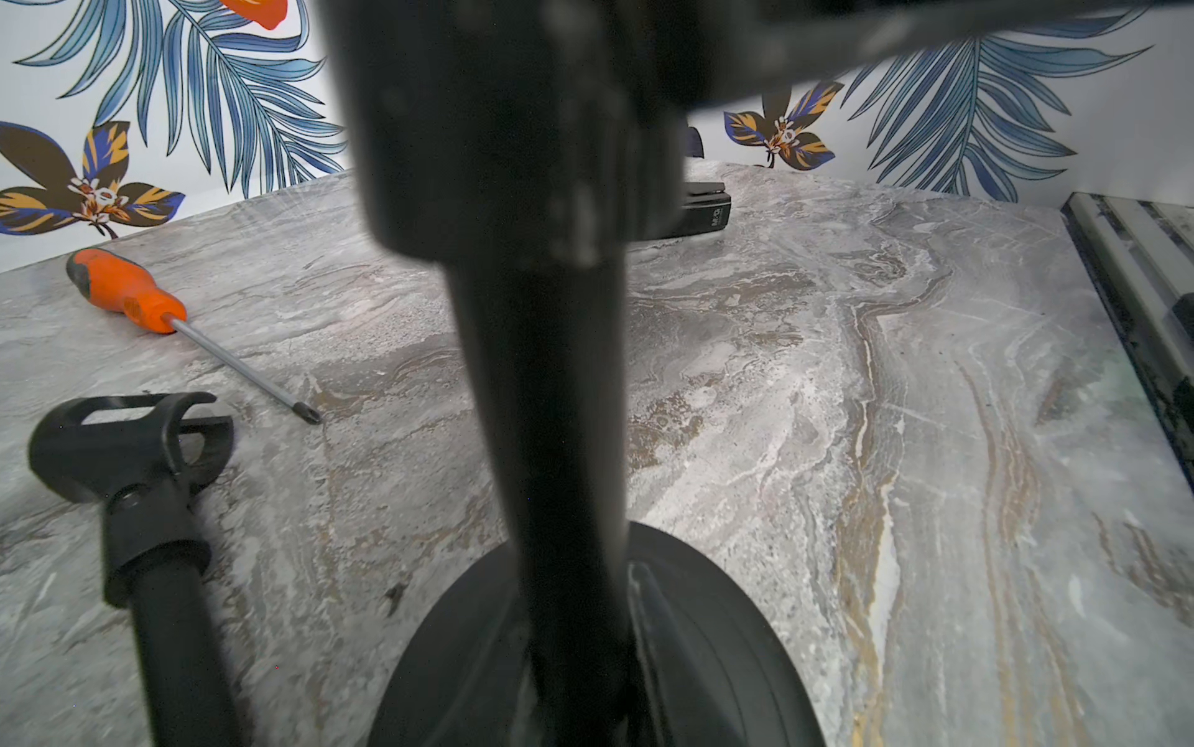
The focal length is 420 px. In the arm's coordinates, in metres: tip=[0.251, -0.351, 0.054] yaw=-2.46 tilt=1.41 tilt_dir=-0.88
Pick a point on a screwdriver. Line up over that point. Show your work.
Screwdriver: at (114, 281)
Where the gripper would land: (593, 673)
Error right in the picture ≈ -0.293 m
Error up in the picture ≈ 0.185 m
Picture right, in the arm's axes = (cos(yaw), sin(yaw)) = (cos(-2.46), sin(-2.46)) = (-0.777, -0.630)
Picture up, in the arm's axes = (-sin(yaw), cos(yaw)) = (0.630, -0.777)
Move = error right × picture right + error up × picture up = -0.293 × (-0.777, -0.630) + 0.185 × (0.630, -0.777) = (0.344, 0.041) m
New position = tip + move = (0.251, -0.351) + (0.344, 0.041) = (0.595, -0.310) m
Length of the move = √(0.344² + 0.041²) = 0.346 m
Already lined up (within 0.02 m)? 0.346 ≥ 0.02, so no
